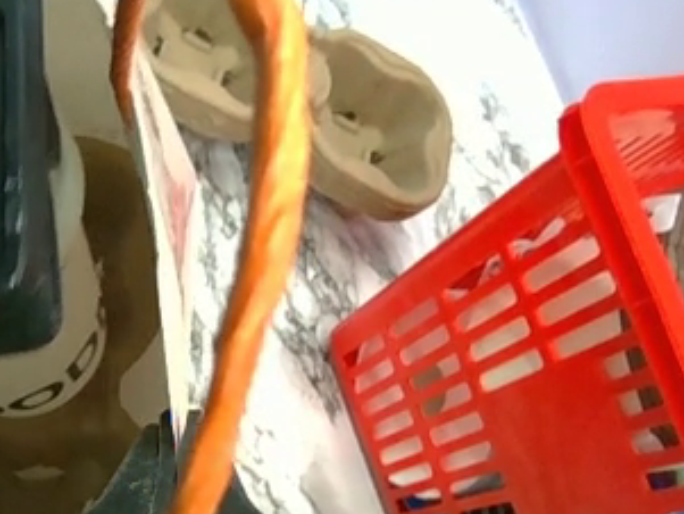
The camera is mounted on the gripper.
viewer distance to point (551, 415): 15.5 in
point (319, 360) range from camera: 20.8 in
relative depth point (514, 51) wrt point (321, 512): 10.5 in
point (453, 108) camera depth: 27.0 in
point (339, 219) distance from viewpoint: 22.8 in
